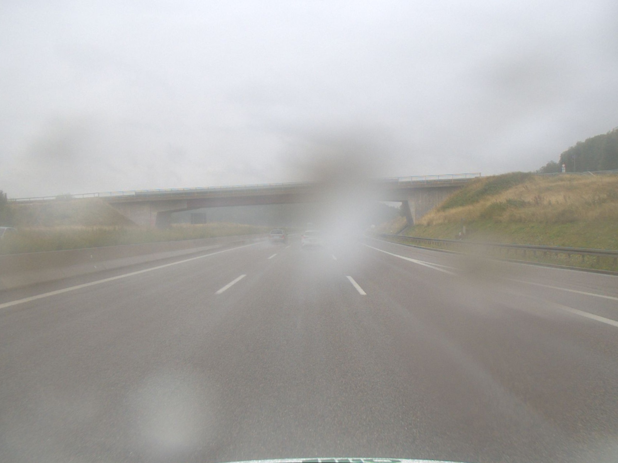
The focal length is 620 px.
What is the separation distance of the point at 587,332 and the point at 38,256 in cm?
1351

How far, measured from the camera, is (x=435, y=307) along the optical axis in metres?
12.6

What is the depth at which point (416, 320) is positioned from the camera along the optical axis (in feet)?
35.3

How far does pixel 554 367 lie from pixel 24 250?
550 inches

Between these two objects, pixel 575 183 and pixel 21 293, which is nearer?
pixel 21 293

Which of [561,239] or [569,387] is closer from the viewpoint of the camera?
[569,387]

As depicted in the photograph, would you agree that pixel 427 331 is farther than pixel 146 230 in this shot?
No

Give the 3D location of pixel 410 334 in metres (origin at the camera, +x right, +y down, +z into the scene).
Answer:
(1.51, 1.46, 9.23)

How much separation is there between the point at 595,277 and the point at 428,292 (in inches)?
334

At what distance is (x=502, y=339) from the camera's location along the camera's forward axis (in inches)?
346

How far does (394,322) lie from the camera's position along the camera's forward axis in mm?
10436

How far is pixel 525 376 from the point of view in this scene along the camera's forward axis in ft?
21.4

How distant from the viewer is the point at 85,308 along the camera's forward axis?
39.6 feet

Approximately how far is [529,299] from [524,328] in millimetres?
4613

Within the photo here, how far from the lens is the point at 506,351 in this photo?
801 cm

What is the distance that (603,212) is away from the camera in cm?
3629

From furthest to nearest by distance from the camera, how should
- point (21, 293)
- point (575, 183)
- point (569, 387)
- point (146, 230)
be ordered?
point (575, 183) > point (146, 230) > point (21, 293) > point (569, 387)

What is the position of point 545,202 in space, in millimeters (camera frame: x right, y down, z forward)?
(18576, -2164, 48555)

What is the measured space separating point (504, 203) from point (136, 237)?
3967cm

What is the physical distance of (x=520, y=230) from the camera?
45413 mm

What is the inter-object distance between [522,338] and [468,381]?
9.87 ft

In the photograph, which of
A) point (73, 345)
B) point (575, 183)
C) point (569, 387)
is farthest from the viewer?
point (575, 183)

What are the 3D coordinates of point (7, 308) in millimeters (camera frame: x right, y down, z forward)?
(-5695, 1396, 11897)
